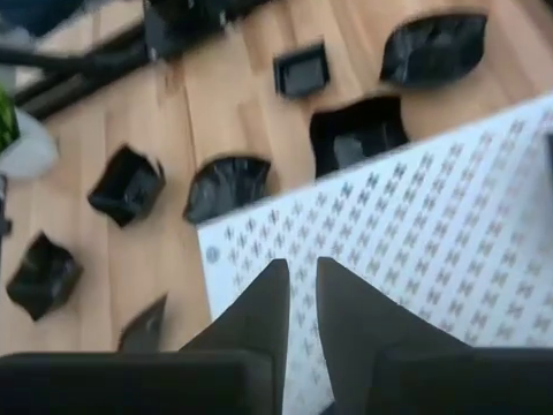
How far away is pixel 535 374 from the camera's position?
0.035 metres

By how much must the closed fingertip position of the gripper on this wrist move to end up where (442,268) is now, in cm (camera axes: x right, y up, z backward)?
(7.7, -1.2, -8.3)

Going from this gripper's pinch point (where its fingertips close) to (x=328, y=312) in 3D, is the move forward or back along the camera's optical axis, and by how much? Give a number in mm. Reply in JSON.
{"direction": "back", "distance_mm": 20}

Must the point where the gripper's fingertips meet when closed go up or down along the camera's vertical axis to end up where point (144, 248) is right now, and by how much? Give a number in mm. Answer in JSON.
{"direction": "down", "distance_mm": 28}

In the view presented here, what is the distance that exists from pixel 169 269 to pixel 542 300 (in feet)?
1.109

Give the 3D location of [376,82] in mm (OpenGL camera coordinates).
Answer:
(103, 130, -393)

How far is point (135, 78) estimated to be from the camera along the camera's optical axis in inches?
20.89

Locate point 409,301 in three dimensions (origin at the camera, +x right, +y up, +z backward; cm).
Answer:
(6.8, -4.8, -19.3)

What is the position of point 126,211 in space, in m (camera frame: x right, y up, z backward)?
(-0.173, -0.005, -0.426)

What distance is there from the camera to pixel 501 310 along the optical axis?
0.584ft

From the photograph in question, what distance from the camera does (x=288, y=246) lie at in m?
0.224

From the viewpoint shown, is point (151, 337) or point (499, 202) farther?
point (151, 337)

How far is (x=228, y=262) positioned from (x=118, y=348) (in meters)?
0.244

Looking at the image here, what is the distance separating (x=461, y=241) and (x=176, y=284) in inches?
11.70

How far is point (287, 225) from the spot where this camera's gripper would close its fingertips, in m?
0.119

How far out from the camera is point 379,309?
7.3 cm

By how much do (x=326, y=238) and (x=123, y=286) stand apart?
299 mm

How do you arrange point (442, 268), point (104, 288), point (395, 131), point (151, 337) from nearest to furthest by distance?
1. point (442, 268)
2. point (395, 131)
3. point (151, 337)
4. point (104, 288)

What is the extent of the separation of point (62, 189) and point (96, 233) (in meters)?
0.104

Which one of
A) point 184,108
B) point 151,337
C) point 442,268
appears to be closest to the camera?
point 442,268

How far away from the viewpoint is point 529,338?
0.171 m

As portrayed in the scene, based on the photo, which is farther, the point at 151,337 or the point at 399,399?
the point at 151,337

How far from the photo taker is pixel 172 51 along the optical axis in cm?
49.4

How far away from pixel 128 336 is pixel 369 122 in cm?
32.6

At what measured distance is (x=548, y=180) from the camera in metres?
0.187

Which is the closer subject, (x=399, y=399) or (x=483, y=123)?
(x=399, y=399)

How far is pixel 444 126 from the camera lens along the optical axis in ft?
1.156
